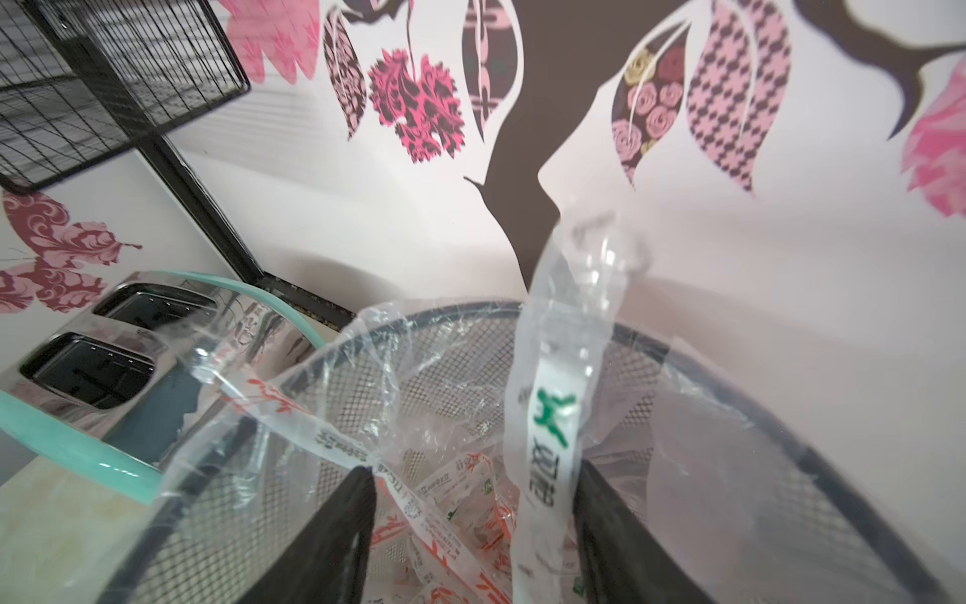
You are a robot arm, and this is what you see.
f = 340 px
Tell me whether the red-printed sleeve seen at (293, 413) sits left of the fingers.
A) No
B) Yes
B)

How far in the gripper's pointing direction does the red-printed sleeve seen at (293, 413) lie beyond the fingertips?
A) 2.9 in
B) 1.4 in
B)

